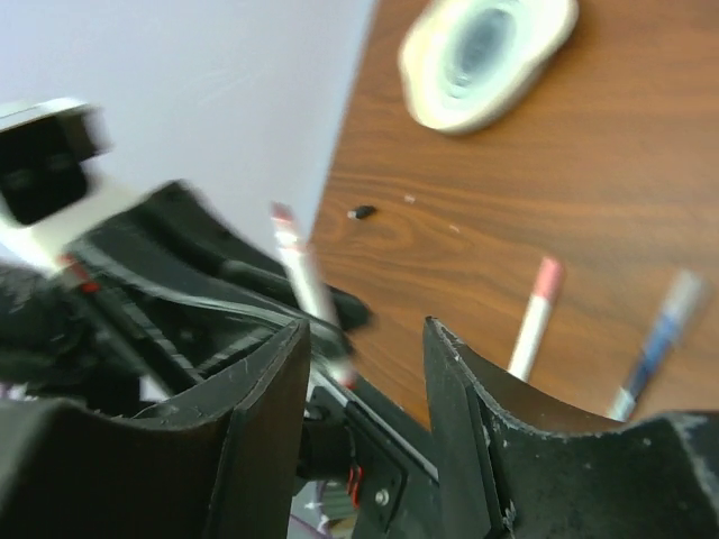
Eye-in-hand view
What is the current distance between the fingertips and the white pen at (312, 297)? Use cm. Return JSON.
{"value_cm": 2.8}
